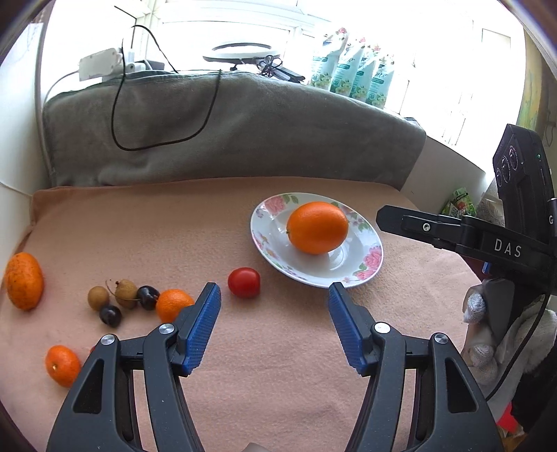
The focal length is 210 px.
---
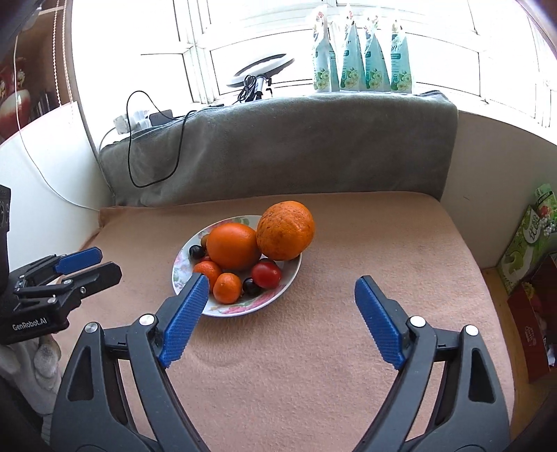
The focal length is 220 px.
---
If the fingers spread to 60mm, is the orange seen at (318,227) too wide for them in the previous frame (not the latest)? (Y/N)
Y
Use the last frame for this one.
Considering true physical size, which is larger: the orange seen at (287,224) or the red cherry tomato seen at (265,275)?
the orange
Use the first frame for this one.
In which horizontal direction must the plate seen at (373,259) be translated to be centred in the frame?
left
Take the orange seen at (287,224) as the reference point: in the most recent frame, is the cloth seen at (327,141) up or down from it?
up
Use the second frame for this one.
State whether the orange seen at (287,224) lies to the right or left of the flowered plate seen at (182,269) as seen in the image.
right
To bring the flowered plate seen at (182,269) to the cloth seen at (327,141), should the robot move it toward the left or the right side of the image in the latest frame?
right
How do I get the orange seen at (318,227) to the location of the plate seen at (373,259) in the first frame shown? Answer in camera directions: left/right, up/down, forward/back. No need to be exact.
right: 75mm / down: 40mm / forward: 5mm
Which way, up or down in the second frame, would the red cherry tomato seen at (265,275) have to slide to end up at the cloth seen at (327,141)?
up
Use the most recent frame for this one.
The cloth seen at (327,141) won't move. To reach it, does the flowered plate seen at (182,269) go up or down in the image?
up
